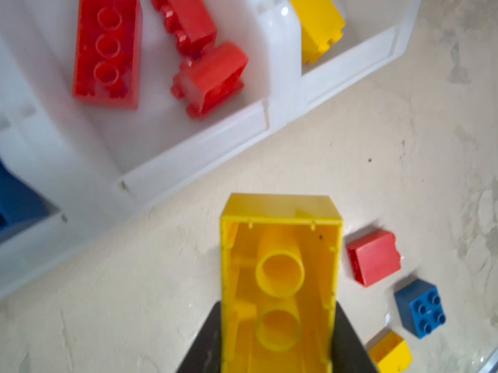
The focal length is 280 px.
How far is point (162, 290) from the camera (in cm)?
19.0
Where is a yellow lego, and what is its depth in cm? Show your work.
Position in the image: (281, 233)
Opposite edges: (222, 289), (336, 290)
Apparent span = sqrt((336 - 222)**2 + (290 - 289)**2) = 114 px
Physical span ~ 3.0 cm
Distance from the camera = focal length * physical span / apparent span = 280 * 3.0 / 114 = 7.4 cm
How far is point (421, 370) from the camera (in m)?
0.252
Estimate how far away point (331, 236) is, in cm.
7.2
